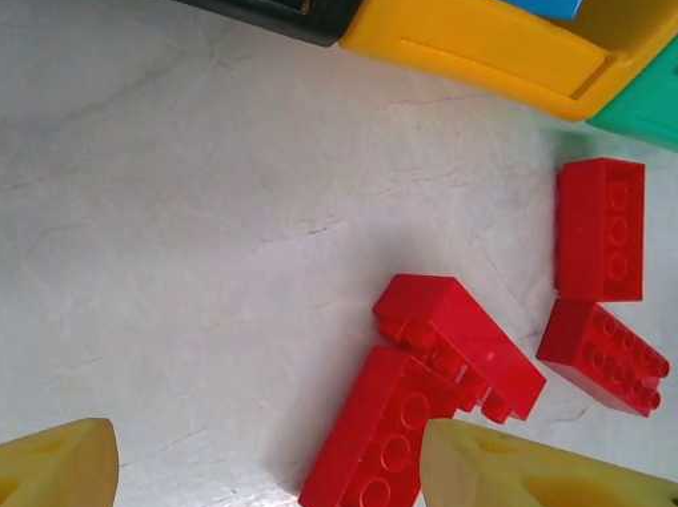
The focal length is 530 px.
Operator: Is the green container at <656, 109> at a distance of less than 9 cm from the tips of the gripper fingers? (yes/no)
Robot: No.
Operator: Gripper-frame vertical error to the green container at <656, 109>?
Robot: Up: 3.1 cm.
